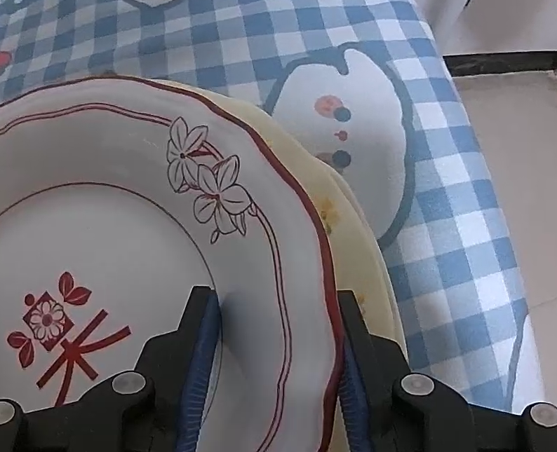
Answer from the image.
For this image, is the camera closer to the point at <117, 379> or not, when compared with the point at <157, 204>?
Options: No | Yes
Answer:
Yes
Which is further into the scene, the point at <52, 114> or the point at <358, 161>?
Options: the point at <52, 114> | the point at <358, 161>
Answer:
the point at <358, 161>
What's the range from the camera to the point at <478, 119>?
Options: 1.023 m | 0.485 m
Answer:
1.023 m
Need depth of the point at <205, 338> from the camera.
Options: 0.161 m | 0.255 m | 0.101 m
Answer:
0.101 m
